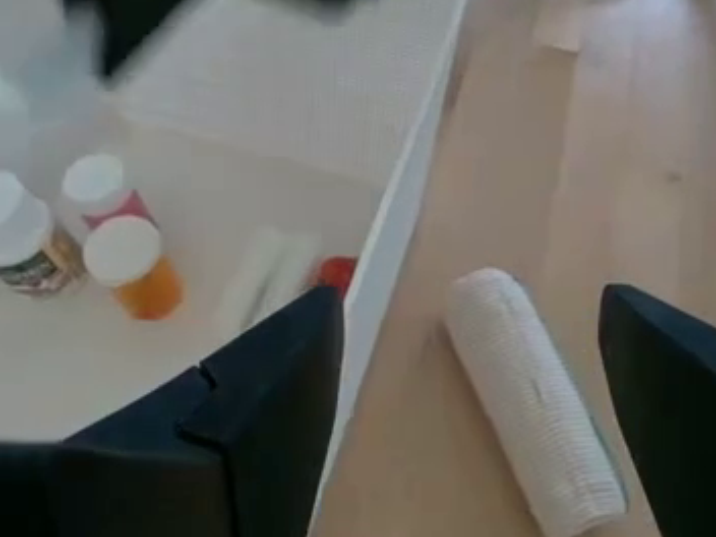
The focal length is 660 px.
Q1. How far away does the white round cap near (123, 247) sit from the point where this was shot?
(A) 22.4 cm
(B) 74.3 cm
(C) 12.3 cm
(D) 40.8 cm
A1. D

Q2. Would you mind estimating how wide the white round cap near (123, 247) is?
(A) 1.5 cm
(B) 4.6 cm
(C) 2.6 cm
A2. B

